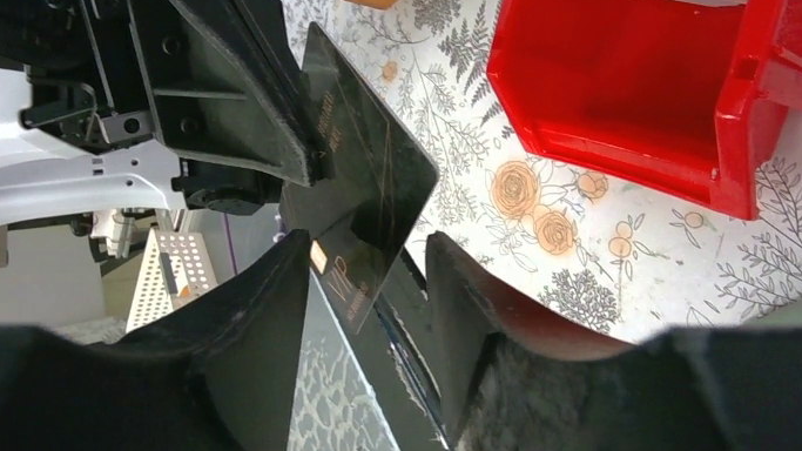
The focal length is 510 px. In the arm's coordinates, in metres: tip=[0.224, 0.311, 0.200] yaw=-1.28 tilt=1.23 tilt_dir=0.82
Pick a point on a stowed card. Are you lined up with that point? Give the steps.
Stowed card: at (359, 209)
Going straight down, the gripper lands at: (367, 239)
Error right in the picture ≈ 0.001 m
Error up in the picture ≈ 0.009 m
Picture right, in the arm's axes = (cos(yaw), sin(yaw)) = (cos(-1.28), sin(-1.28)) = (0.287, -0.958)
Picture up, in the arm's axes = (-sin(yaw), cos(yaw)) = (0.958, 0.287)
Move = error right * picture right + error up * picture up = 0.001 * (0.287, -0.958) + 0.009 * (0.958, 0.287) = (0.009, 0.002) m
Goal = tip + move = (0.224, 0.311) + (0.009, 0.002) = (0.233, 0.313) m
Distance to move = sqrt(0.009^2 + 0.002^2) = 0.009 m
Lined up (within 0.02 m)? 0.009 < 0.02, so yes
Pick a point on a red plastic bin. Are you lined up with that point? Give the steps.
Red plastic bin: at (649, 86)
Going straight down, the gripper lands at: (367, 239)
Error right in the picture ≈ -0.008 m, after correcting for the viewing angle (in raw pixels, the point is right of the landing spot)
Error up in the picture ≈ 0.077 m
Picture right, in the arm's axes = (cos(yaw), sin(yaw)) = (cos(-1.28), sin(-1.28)) = (0.287, -0.958)
Picture up, in the arm's axes = (-sin(yaw), cos(yaw)) = (0.958, 0.287)
Move = error right * picture right + error up * picture up = -0.008 * (0.287, -0.958) + 0.077 * (0.958, 0.287) = (0.071, 0.030) m
Goal = tip + move = (0.224, 0.311) + (0.071, 0.030) = (0.295, 0.341) m
Distance to move = sqrt(0.071^2 + 0.030^2) = 0.077 m
Lined up (within 0.02 m)? 0.077 >= 0.02, so no
